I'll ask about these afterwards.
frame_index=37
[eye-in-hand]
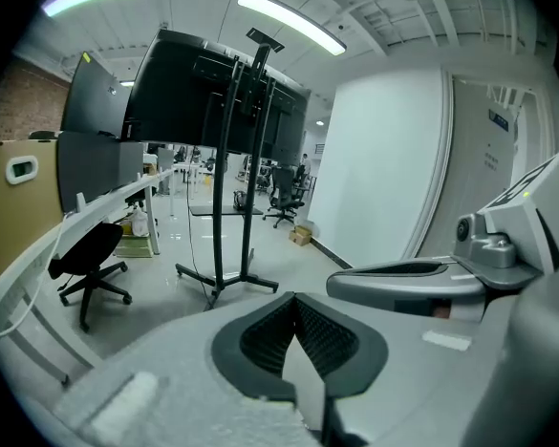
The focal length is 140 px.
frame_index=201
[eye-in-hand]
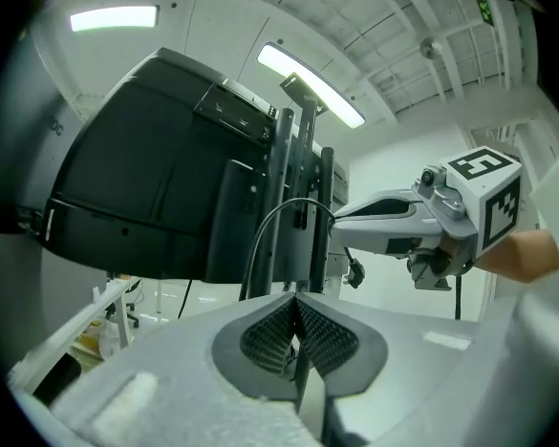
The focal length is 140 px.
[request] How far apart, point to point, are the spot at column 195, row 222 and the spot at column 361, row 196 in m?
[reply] 1.72 meters
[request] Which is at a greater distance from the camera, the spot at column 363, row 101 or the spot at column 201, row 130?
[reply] The spot at column 363, row 101
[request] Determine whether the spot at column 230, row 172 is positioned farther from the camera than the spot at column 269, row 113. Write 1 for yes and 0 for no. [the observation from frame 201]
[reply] 0
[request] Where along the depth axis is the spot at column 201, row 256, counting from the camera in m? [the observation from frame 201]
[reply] 0.30 meters
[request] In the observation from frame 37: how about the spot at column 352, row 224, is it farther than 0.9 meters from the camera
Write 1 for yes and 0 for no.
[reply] 1
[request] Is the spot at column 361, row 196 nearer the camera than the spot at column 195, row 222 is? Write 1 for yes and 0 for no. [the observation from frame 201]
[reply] 0
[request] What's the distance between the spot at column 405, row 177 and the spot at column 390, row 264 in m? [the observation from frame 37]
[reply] 1.37 meters
